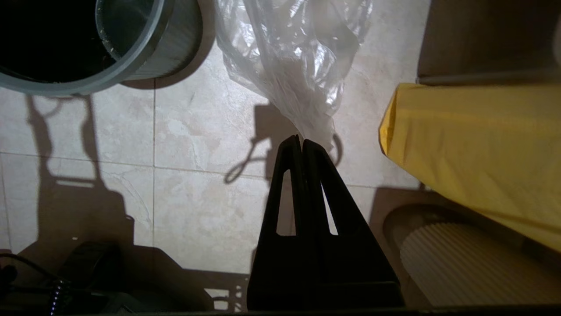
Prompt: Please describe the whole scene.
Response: A black gripper reaches over a pale tiled floor, with its tips at a crumpled clear plastic item. A round grey-green container with a dark inside is at the top left, and a yellow item and a ribbed beige object are on the right. Strong light casts dark shadows across the tiles.

Prompt: Find which of the spot at (87, 86) and the spot at pixel (488, 18) lies farther from the camera. Format: JSON
Response: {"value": "spot at pixel (488, 18)"}

Prompt: Which has the larger depth value, the spot at pixel (489, 127) or the spot at pixel (159, 79)? Format: JSON
Response: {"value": "spot at pixel (159, 79)"}

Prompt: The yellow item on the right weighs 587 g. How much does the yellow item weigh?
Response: 587 g

Prompt: Measure the straight-line distance from the spot at pixel (158, 104) to the spot at (87, 86). Give it in centimeters. Format: JSON
Response: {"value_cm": 27}

Prompt: Pick the farther one: the spot at pixel (229, 177) or the spot at pixel (482, 117). Format: JSON
Response: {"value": "spot at pixel (229, 177)"}

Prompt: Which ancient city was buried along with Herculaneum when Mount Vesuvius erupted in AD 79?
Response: Pompeii was buried in that eruption.

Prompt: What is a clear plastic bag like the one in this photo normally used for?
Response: Holding or carrying things

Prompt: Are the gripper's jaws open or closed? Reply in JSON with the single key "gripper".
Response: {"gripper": "closed"}

